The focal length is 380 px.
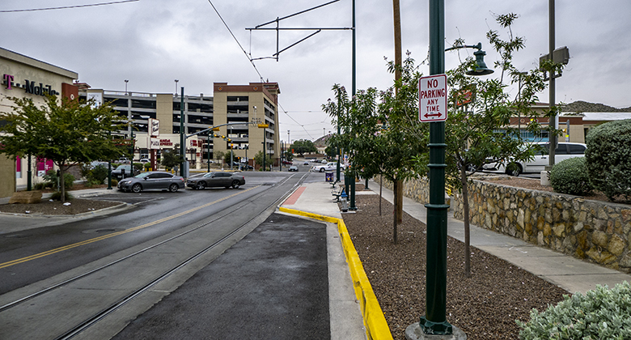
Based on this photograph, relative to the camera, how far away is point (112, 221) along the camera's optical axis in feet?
44.1

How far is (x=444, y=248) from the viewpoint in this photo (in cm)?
373

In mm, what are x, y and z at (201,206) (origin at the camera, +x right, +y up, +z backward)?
(-5307, -1719, -17766)

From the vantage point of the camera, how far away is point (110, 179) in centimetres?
2688

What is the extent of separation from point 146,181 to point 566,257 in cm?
2497

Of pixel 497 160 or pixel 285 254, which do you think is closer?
pixel 497 160

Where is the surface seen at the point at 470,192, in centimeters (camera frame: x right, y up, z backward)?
(487, -70, -1196)

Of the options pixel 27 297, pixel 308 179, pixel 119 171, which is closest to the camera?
pixel 27 297

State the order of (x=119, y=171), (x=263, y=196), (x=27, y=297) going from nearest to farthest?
(x=27, y=297)
(x=263, y=196)
(x=119, y=171)

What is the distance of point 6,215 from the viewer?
561 inches

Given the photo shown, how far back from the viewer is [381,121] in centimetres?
847

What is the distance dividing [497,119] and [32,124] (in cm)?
1691

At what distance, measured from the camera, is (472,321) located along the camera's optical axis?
4172 millimetres

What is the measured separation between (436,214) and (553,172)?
237 inches

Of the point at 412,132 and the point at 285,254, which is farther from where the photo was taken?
the point at 285,254

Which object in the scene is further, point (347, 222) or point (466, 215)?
point (347, 222)

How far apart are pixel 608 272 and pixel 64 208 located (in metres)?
17.5

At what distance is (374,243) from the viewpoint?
28.6 feet

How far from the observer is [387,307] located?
4695 millimetres

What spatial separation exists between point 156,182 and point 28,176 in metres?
7.05

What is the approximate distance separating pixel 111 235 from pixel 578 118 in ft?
186

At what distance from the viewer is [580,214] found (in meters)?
6.98

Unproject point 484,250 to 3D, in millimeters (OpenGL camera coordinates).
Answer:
(3428, -1636, -7734)
